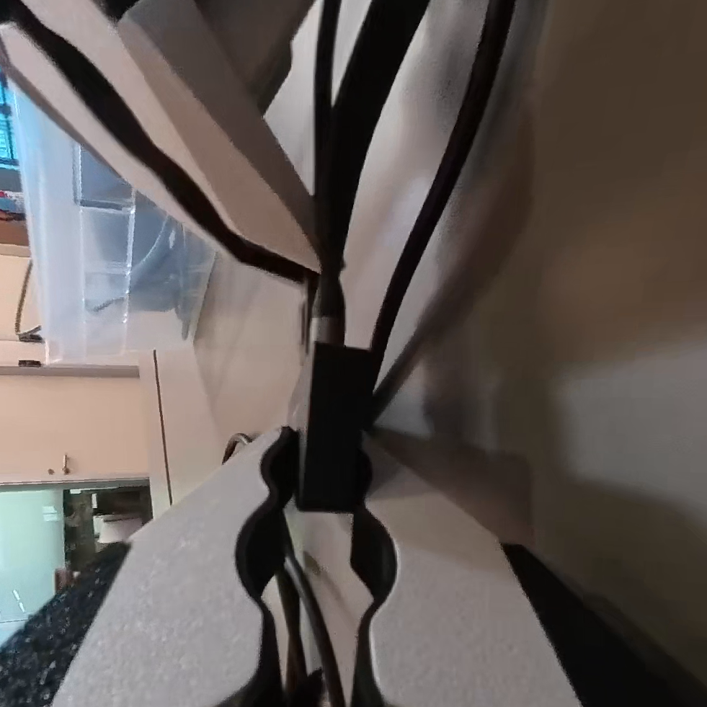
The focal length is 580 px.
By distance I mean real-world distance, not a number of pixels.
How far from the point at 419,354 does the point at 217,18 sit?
0.087m

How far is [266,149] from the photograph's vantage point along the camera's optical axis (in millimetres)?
140

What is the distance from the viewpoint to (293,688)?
205mm

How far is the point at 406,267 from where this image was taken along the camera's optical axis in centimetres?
15.4

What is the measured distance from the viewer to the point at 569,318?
0.114 metres

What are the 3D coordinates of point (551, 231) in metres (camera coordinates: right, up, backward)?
(0.037, 0.021, -0.121)

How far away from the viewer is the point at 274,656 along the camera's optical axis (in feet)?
0.221

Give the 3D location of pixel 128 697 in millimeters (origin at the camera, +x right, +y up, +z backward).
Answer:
(-27, -41, -60)

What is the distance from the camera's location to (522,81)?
0.133m

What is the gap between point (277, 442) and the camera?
0.120 meters

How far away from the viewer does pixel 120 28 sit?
124 mm

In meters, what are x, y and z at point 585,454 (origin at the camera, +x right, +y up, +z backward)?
(0.041, -0.019, -0.106)

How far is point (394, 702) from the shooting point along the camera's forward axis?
6.2 cm
